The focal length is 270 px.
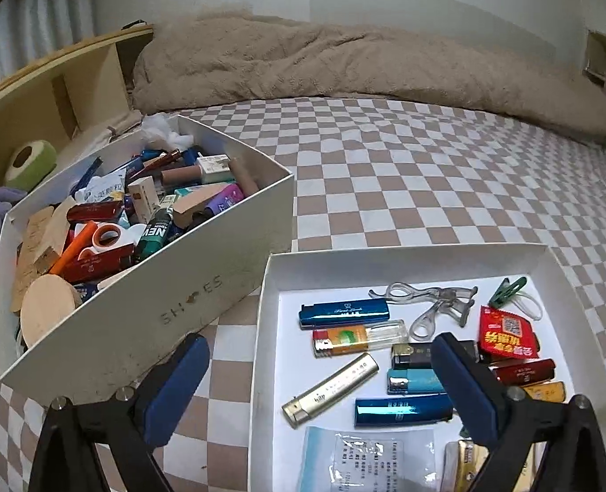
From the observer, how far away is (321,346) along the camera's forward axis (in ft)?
0.69

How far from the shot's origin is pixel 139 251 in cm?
18.6

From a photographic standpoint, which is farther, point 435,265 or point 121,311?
point 435,265

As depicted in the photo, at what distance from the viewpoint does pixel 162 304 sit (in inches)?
7.36

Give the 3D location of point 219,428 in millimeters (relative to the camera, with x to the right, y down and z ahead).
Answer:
(-69, 143, 173)

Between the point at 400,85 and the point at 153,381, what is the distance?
0.80 m

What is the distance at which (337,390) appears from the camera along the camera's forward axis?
0.611ft

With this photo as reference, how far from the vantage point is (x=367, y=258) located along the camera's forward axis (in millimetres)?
238

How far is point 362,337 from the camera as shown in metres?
0.21

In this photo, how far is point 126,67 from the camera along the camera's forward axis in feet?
2.02

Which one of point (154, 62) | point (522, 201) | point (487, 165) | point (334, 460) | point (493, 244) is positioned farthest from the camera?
point (154, 62)

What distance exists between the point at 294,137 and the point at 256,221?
12.76 inches

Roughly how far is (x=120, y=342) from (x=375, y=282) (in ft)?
0.77

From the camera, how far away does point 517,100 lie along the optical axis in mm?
554

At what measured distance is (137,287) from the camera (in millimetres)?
160

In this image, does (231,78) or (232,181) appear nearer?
(232,181)

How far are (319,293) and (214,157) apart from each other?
0.630ft

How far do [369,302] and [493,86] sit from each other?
799 millimetres

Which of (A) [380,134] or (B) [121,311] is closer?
(B) [121,311]

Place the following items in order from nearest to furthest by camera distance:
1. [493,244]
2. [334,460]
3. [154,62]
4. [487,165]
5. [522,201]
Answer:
[334,460]
[493,244]
[522,201]
[487,165]
[154,62]

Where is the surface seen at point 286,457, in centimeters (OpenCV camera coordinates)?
(-1.5, 15.7, 15.7)

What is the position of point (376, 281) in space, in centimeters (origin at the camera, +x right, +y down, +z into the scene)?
(7.1, 3.4, 25.5)

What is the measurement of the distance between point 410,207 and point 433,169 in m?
0.12
